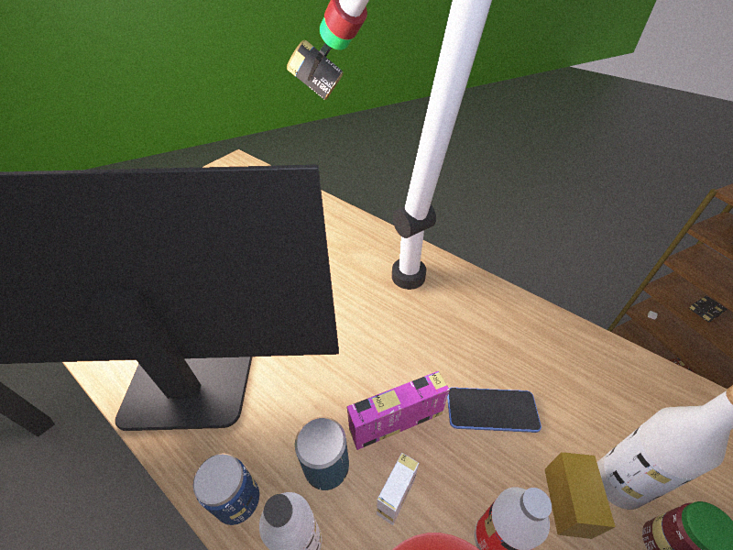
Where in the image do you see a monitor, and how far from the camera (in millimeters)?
(167, 280), 524 millimeters

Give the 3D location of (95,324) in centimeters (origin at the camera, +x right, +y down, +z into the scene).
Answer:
(-41.0, 7.4, 59.0)

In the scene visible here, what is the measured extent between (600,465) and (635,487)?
68mm

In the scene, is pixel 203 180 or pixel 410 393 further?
pixel 410 393

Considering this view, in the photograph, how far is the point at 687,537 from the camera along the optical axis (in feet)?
1.588

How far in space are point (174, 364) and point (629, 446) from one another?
2.246 ft

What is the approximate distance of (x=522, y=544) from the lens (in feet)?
1.462

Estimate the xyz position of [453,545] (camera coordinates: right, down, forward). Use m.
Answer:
(0.121, 0.380, 0.546)

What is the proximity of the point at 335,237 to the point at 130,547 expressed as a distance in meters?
1.139

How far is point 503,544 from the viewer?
0.473 metres

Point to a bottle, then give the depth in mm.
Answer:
(289, 523), 439 mm

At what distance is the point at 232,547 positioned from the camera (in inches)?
22.13

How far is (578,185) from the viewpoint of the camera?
8.192 feet

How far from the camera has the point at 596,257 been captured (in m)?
2.042

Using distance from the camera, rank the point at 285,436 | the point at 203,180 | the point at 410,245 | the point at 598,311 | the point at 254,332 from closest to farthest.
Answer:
the point at 203,180, the point at 254,332, the point at 285,436, the point at 410,245, the point at 598,311

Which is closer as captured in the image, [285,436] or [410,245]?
[285,436]

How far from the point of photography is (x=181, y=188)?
42.2cm

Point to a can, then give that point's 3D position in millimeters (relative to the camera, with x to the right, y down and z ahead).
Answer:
(322, 453), at (-61, 250, 545)

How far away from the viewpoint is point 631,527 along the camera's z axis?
22.59 inches

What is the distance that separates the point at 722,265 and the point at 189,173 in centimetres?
172.6

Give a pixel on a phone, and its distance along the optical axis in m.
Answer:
[493,410], 0.691 m
